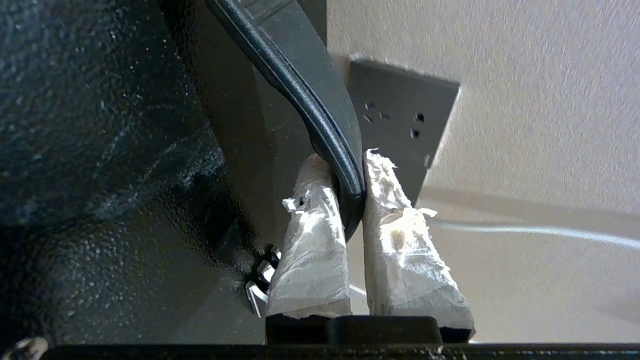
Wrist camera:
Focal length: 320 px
From the lens, pixel (x=387, y=50) is about 9.6 inches away.
The range from the camera to pixel (x=450, y=310) is 2.6 inches.
The camera is separated from pixel (x=375, y=59) by 9.9 inches.
